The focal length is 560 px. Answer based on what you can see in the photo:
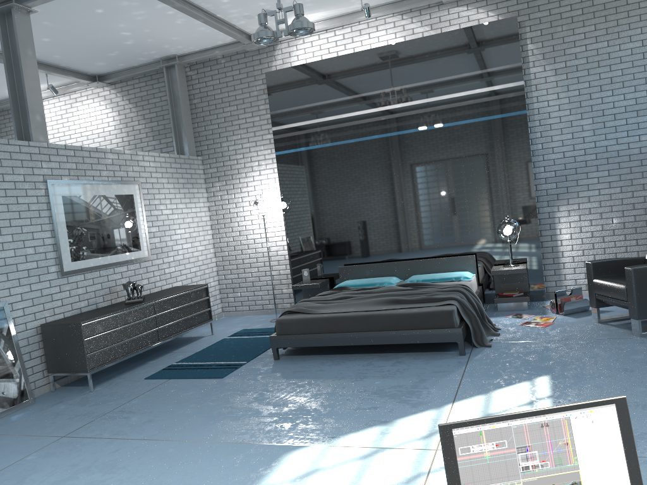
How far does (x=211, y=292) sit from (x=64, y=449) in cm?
460

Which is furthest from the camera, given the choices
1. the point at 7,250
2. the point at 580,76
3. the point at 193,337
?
the point at 193,337

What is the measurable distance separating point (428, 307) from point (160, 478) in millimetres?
2898

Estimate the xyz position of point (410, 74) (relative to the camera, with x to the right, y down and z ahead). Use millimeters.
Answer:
(1126, -2182, 7260)

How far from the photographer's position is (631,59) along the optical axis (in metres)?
6.52

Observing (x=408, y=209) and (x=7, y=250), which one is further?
(x=408, y=209)

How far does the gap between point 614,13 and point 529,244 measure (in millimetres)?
2859

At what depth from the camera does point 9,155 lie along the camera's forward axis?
5407 mm

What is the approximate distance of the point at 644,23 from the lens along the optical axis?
6445 mm

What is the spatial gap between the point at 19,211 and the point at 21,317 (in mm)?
1020

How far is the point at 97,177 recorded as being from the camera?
648 cm

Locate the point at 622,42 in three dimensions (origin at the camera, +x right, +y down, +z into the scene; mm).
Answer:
(3491, -2333, 6538)

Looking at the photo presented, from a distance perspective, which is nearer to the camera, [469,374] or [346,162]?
[469,374]

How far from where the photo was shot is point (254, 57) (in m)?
8.15

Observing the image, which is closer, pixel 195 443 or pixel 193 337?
pixel 195 443

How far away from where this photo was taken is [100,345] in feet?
18.2

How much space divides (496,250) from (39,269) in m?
5.25

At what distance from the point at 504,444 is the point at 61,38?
24.9 feet

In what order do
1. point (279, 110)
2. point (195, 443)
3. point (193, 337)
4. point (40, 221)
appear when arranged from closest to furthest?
point (195, 443)
point (40, 221)
point (193, 337)
point (279, 110)

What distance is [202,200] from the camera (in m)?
8.51

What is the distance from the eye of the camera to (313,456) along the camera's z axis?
11.0 ft

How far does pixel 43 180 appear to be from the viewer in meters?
5.75

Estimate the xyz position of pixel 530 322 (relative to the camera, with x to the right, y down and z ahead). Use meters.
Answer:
(2.20, 0.85, 5.95)
